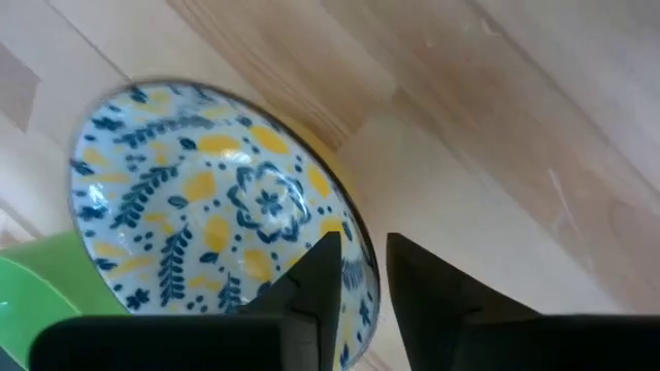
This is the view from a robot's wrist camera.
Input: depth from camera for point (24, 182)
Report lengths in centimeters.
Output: Around 23.1 centimeters.
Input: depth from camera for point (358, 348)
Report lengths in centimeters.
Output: Around 13.3 centimeters.
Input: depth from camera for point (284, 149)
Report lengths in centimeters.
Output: Around 14.5 centimeters.
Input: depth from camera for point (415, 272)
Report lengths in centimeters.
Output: Around 7.9 centimeters.
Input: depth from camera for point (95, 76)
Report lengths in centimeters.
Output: Around 17.3 centimeters.
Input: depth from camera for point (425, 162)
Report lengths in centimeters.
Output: Around 13.7 centimeters.
